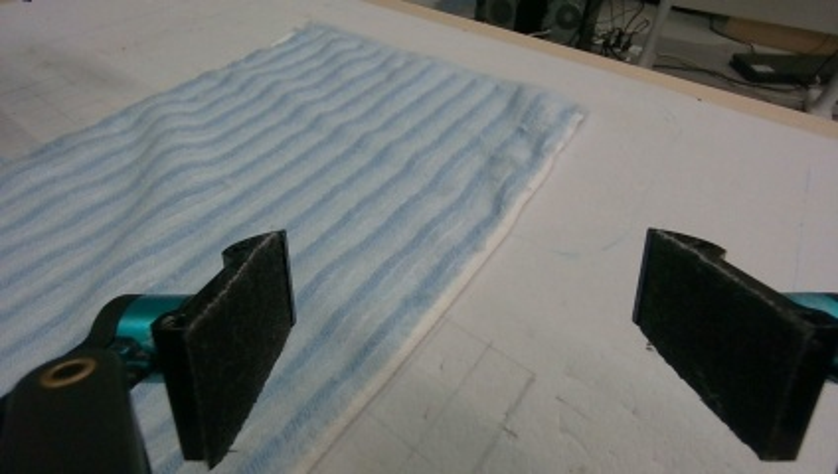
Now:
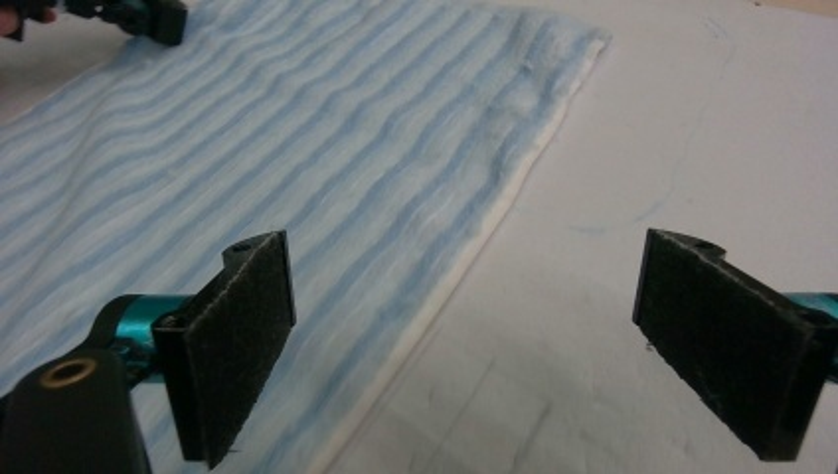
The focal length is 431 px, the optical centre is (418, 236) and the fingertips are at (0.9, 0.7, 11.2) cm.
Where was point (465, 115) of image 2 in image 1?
[473, 161]
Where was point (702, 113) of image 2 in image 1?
[656, 176]
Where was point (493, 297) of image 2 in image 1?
[493, 296]
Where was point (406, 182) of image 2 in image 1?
[426, 207]
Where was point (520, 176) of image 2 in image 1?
[516, 210]
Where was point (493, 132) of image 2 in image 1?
[495, 175]
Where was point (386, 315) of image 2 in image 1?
[410, 301]
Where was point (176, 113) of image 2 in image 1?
[229, 136]
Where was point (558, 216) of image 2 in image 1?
[544, 242]
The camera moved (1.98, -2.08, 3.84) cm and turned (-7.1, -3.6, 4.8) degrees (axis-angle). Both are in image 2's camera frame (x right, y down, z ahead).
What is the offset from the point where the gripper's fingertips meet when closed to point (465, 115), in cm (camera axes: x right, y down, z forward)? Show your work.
Same point in image 1: (473, 161)
Lens distortion: small
Without the rotation = (473, 161) rotated by (7.1, 3.6, -4.8) degrees = (494, 98)
Parallax in x = 494 - 465 = 29 px
Pixels from centre = 494 - 418 = 76 px
Depth = (focal length * move right - pixels from centre * move ahead) / parallax = (431 * 1.98 - 76 * 3.84) / 29 = (853.38 - 291.84) / 29 = 561.54 / 29 = 19.4 cm
Right of the camera = (x - centre x) * depth / focal length = (465 - 418) * 19.4 / 431 = 2.1 cm
Down from the camera = (y - centre y) * depth / focal length = (115 - 236) * 19.4 / 431 = -5.4 cm
From the fingertips = (right, down, depth) - fingertips = (2.1, -5.4, 19.4) - (0.9, 0.7, 11.2) = (1.2, -6.1, 8.2) cm
Between the fingers? no
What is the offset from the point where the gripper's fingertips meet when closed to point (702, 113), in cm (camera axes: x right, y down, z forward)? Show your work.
Same point in image 1: (656, 176)
Lens distortion: small
Without the rotation = (656, 176) rotated by (7.1, 3.6, -4.8) degrees = (692, 94)
Parallax in y = 94 - 113 = -19 px
Pixels from centre = 94 - 236 = -142 px
Depth = (focal length * move down - pixels from centre * move ahead) / parallax = (431 * (-2.08) - (-142) * 3.84) / (-19) = (-896.48 - (-545.28)) / (-19) = -351.2 / (-19) = 18.5 cm
Right of the camera = (x - centre x) * depth / focal length = (702 - 418) * 18.5 / 431 = 12.2 cm
Down from the camera = (y - centre y) * depth / focal length = (113 - 236) * 18.5 / 431 = -5.3 cm
From the fingertips = (right, down, depth) - fingertips = (12.2, -5.3, 18.5) - (0.9, 0.7, 11.2) = (11.3, -6.0, 7.3) cm
Between the fingers? no
